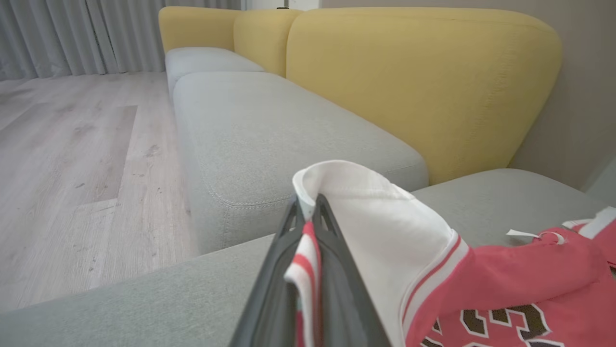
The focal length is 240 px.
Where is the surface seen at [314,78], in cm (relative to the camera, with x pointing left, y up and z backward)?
(-3.0, 50.0, -110.8)

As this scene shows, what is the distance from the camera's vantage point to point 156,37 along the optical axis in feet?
8.539

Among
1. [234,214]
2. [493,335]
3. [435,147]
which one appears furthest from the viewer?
[435,147]

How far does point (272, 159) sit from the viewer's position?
1.609 ft

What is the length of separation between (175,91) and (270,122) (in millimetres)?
704

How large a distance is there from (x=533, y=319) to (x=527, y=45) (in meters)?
0.580

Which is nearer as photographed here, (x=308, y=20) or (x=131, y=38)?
(x=308, y=20)

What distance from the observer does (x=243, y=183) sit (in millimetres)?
436

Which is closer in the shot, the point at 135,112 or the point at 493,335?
the point at 493,335

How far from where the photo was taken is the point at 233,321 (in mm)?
206

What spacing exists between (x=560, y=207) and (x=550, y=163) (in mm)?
356

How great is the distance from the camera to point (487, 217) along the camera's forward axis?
0.357 metres

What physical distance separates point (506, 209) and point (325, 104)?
25.92 inches

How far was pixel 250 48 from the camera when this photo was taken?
1.770 m

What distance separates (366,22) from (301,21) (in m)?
0.499

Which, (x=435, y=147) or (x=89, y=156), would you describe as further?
(x=89, y=156)

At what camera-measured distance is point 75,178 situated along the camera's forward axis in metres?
0.957

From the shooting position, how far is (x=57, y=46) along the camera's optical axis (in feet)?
7.280

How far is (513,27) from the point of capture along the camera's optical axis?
0.486 metres

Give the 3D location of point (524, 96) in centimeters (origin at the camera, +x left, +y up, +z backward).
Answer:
(-51.9, 21.1, -54.3)

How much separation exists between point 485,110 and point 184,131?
2.628 feet

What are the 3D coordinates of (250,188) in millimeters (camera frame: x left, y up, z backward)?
(108, -7, -431)

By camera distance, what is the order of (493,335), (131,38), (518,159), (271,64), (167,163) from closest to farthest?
(493,335) → (518,159) → (167,163) → (271,64) → (131,38)
